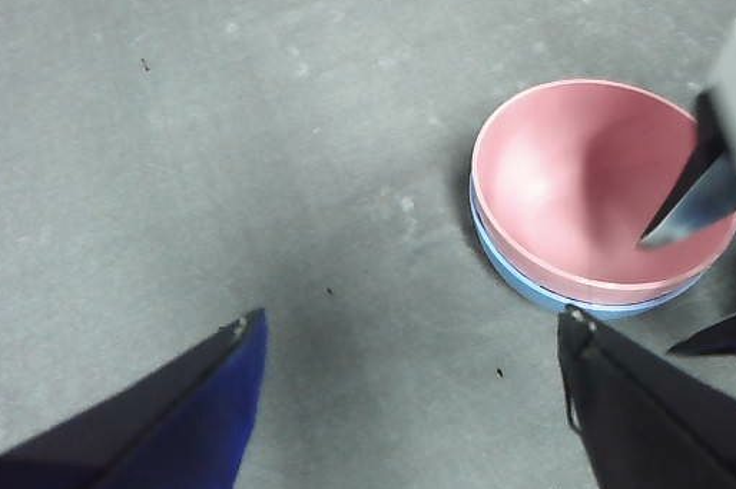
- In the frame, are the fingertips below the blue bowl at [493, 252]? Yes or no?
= Yes
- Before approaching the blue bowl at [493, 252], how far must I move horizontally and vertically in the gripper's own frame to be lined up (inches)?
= right: 1.9 / down: 3.9
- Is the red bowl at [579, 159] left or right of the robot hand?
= right
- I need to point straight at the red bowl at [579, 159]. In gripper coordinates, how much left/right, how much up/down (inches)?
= right: 4.6 / down: 2.5
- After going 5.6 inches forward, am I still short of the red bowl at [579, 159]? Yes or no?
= Yes
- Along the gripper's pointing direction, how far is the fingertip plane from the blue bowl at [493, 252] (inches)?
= 9.6
